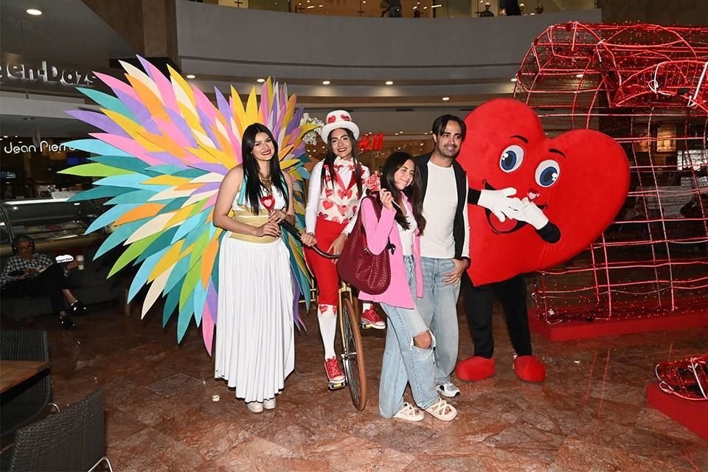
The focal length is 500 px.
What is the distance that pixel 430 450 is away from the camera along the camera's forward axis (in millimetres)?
2480

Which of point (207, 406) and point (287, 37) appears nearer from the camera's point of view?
point (207, 406)

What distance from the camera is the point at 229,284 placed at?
276cm

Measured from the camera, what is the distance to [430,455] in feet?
8.01

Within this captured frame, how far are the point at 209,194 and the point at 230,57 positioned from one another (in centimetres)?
613

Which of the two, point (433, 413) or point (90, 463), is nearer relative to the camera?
point (90, 463)

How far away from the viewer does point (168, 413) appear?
9.86 feet

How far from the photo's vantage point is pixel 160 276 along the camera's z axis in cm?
288

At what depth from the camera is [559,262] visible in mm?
3209

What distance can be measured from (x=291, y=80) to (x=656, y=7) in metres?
6.50

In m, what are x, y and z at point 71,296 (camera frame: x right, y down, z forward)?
(-2.85, 0.61, 5.07)

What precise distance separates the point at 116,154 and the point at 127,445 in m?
1.54

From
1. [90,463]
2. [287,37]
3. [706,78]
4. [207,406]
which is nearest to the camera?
[90,463]

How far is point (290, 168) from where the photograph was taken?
347cm

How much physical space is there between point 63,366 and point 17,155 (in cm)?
330

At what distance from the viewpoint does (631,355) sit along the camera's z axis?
143 inches

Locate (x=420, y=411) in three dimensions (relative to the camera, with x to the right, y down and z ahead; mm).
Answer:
(368, 975, 2795)

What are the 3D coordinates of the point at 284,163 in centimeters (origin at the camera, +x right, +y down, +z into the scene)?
(-45, -47, 322)

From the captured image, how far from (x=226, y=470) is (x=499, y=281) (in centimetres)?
186

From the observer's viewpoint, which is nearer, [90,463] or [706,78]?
[90,463]

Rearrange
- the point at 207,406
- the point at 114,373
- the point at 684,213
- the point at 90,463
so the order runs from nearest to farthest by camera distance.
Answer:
1. the point at 90,463
2. the point at 207,406
3. the point at 114,373
4. the point at 684,213

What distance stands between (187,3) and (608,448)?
821 centimetres

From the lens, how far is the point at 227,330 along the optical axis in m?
2.83
